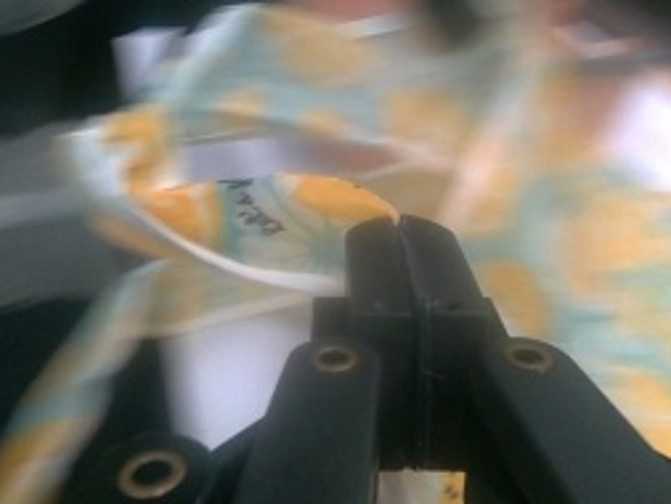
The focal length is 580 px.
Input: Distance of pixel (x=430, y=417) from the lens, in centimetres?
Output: 7.7 cm
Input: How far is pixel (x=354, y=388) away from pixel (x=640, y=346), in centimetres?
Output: 29.3 cm
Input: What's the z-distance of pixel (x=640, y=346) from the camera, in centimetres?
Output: 30.9 cm
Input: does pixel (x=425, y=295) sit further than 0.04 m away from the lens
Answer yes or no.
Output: yes
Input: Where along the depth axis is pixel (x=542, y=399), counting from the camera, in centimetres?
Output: 6.6 cm
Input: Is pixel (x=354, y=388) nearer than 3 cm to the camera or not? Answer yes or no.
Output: no
